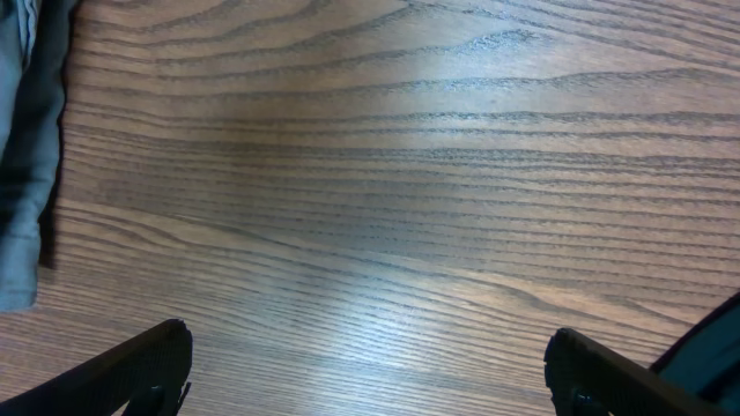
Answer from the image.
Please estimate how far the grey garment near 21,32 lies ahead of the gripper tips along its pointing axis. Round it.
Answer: The grey garment near 21,32 is 7 cm ahead.
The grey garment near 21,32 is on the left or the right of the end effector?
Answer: Going by the photo, left.
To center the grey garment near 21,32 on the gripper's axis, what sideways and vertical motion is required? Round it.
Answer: Go 12 cm to the left and 7 cm up.
